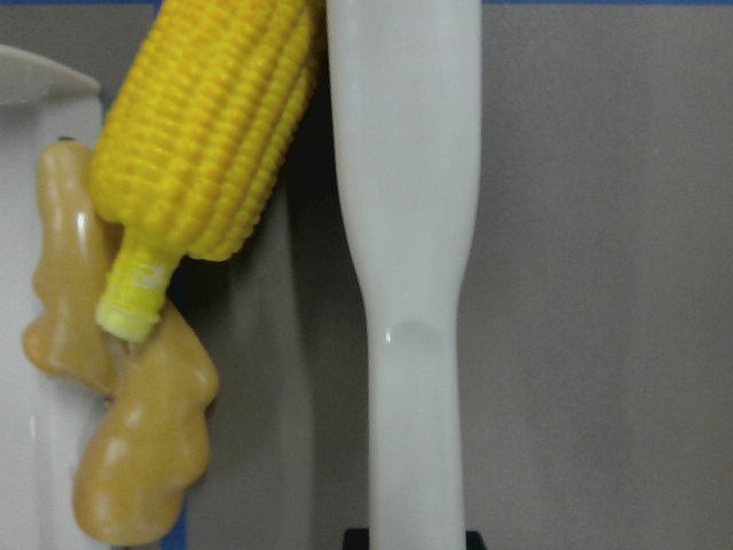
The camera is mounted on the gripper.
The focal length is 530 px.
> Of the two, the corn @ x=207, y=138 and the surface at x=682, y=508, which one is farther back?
The surface at x=682, y=508 lies farther out.
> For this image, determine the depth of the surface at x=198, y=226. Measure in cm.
I'd estimate 15.4cm.
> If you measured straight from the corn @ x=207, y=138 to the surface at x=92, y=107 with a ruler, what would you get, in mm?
That's roughly 71mm.
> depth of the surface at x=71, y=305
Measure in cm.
16.7cm from the camera.
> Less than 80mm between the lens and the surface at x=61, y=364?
No.
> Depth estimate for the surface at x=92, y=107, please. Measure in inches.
Roughly 7.5in.
